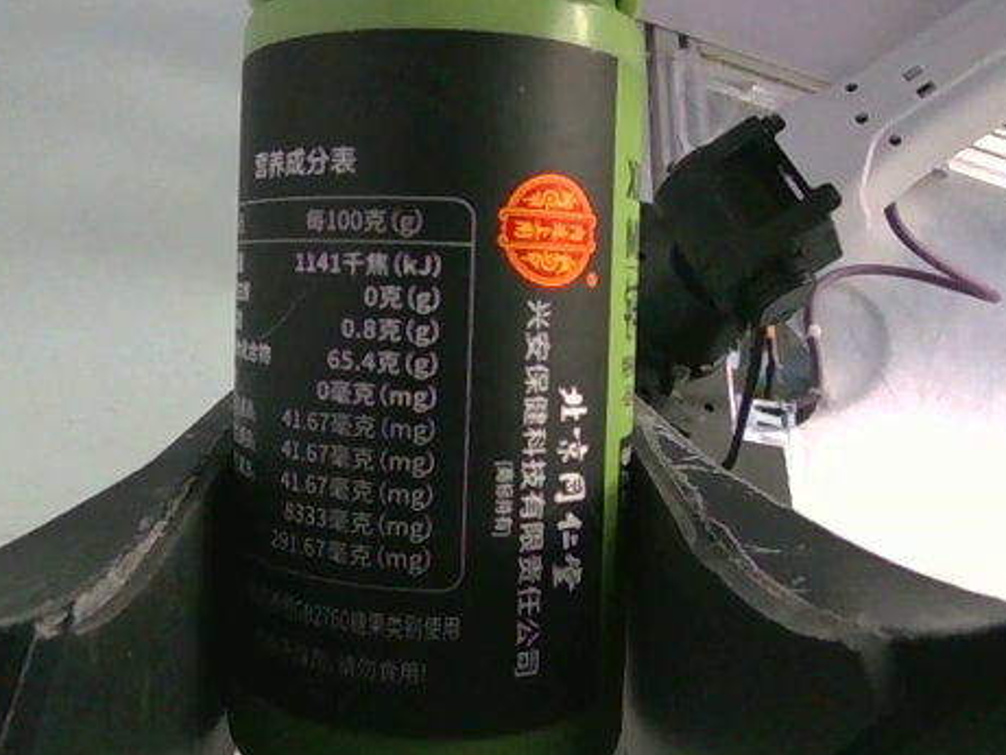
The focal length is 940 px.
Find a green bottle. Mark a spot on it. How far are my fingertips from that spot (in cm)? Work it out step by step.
Where the fingertips would meet: pixel (441, 414), depth ≈ 14.9 cm
Green bottle: pixel (441, 127), depth ≈ 9.7 cm
Ahead = object depth - fingertip depth = 9.7 - 14.9 = -5.2 cm
Right of the fingertips ≈ 0.1 cm
Down from the fingertips ≈ -3.6 cm
Distance = √(ahead² + right² + down²) = √((-5.2)² + 0.1² + (-3.6)²) = 6.3 cm
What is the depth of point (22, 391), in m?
0.435
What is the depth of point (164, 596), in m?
0.087
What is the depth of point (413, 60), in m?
0.097
